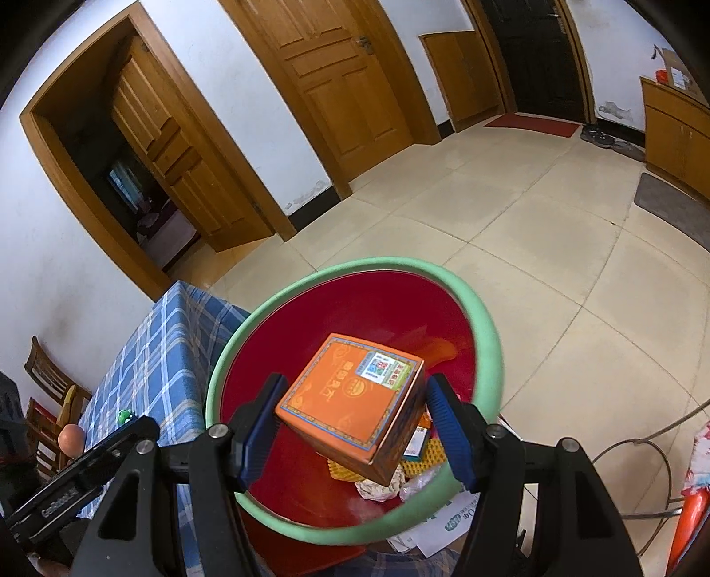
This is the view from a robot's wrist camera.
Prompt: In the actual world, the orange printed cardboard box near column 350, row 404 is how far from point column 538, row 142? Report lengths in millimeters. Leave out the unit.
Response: 2034

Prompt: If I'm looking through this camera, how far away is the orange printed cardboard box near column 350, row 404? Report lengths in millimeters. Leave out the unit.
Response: 90

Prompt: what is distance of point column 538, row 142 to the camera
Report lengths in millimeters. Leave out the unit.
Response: 1261

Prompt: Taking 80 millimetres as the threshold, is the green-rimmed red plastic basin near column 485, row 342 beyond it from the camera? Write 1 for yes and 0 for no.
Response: 1

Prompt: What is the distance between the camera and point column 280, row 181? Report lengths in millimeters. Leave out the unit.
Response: 1422

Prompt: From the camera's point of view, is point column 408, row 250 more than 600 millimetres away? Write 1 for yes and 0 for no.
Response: 1

